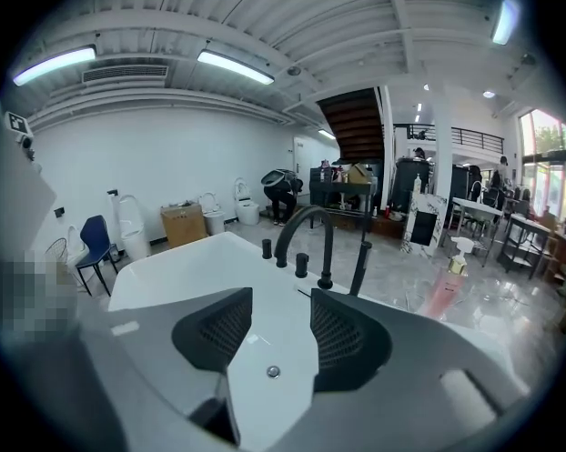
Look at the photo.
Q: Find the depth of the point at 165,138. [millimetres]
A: It's about 1713 millimetres away.
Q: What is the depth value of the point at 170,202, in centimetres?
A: 208.5 centimetres, roughly.
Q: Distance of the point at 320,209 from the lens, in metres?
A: The point at 320,209 sits about 0.320 metres away.
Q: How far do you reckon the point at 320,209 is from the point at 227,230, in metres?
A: Straight line: 2.605 metres.
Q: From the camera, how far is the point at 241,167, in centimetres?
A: It's 299.4 centimetres away.
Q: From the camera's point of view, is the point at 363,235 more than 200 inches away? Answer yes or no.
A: no
